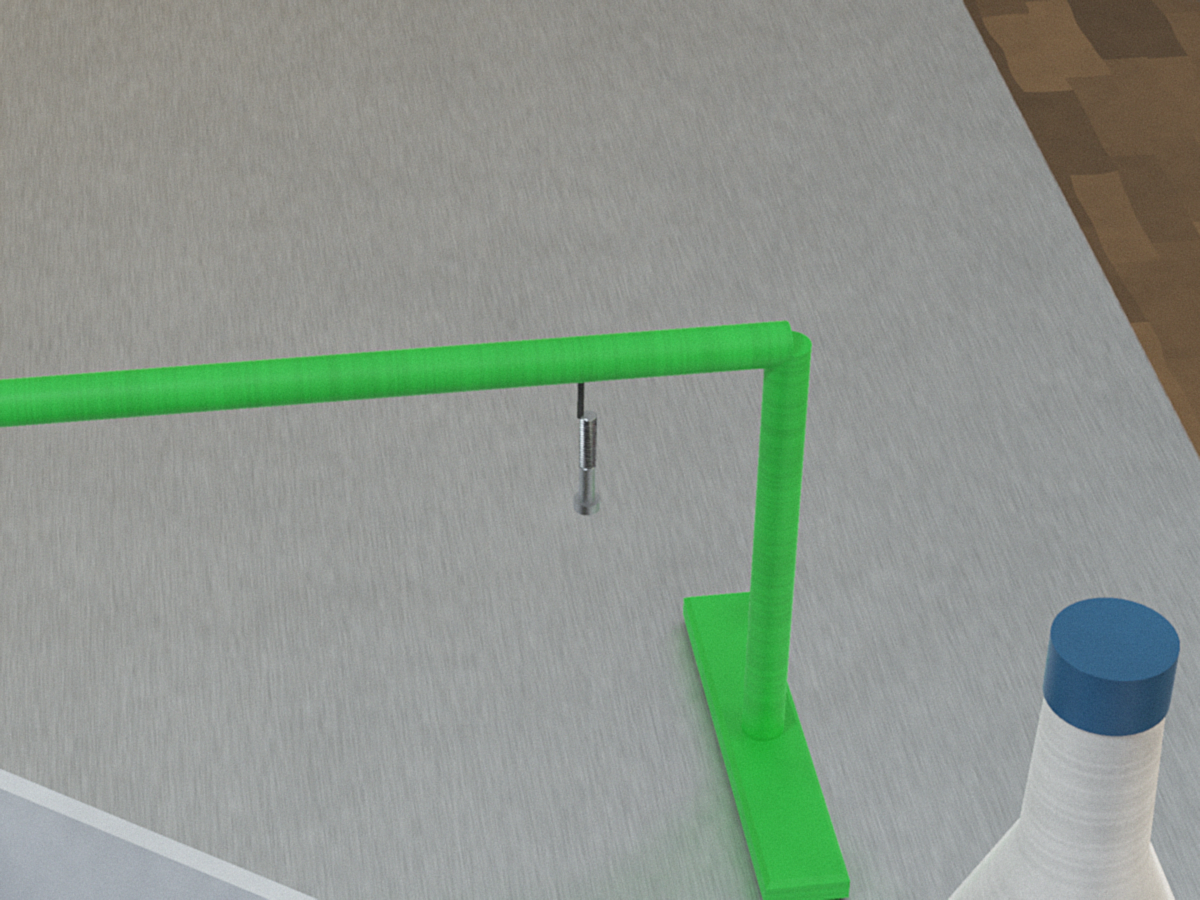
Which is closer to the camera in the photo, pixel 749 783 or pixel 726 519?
pixel 749 783

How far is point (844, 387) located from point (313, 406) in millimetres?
230

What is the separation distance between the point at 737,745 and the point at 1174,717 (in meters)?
0.170

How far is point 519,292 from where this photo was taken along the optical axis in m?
1.340

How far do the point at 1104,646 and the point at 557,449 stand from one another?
0.579 metres

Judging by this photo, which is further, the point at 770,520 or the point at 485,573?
the point at 485,573

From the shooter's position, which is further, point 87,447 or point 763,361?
point 87,447

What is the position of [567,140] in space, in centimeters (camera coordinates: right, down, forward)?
(-1.6, -15.2, 144.8)

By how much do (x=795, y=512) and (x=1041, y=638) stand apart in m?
0.173

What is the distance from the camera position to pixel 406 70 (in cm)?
150.1

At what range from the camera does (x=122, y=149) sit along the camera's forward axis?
4.705ft

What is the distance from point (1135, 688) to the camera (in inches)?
26.64

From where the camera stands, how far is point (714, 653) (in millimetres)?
1123

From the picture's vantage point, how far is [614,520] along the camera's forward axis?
1207 millimetres

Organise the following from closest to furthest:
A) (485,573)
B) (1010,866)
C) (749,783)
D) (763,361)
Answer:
(1010,866)
(763,361)
(749,783)
(485,573)

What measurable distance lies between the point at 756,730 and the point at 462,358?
8.01 inches

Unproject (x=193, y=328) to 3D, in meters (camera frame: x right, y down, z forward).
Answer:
(-0.180, -0.054, 1.313)

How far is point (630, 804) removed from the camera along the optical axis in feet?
3.522

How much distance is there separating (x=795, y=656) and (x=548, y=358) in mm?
224

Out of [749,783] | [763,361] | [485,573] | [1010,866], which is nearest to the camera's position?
[1010,866]

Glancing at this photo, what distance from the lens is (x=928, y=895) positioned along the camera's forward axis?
1.039 metres

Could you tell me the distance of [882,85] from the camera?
149.7cm

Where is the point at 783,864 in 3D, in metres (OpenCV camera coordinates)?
(0.064, 0.145, 1.033)
